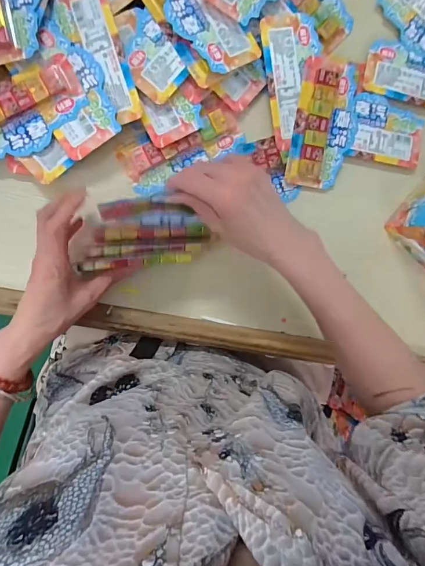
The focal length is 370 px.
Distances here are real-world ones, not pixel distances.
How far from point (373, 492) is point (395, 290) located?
0.313m

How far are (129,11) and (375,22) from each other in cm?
30.1

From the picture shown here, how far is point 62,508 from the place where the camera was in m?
0.188

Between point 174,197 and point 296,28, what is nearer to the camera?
point 174,197

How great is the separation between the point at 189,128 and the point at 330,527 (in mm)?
362

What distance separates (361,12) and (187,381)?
481 millimetres

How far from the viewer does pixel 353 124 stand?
43.7cm

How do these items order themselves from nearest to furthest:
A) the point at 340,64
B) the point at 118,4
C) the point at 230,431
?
1. the point at 230,431
2. the point at 118,4
3. the point at 340,64

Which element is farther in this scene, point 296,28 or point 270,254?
point 296,28

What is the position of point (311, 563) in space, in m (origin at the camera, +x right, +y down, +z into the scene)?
(0.038, 0.109, 0.158)

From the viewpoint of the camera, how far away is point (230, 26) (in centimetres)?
37.7

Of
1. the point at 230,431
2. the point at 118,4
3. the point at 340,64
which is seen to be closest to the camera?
the point at 230,431

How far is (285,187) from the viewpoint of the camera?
44.0cm

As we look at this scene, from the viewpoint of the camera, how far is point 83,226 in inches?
15.58

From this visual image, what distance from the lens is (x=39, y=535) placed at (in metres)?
0.178

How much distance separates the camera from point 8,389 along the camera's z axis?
1.074ft

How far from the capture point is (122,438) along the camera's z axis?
0.231 metres

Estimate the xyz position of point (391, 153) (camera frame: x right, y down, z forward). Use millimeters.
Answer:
(219, -161, 450)

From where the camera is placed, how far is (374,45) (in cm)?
43.4

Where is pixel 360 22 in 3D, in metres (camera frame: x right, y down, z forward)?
(0.184, -0.325, 0.435)

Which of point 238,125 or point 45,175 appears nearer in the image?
point 45,175

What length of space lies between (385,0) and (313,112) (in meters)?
0.174

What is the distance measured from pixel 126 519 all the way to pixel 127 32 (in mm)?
430
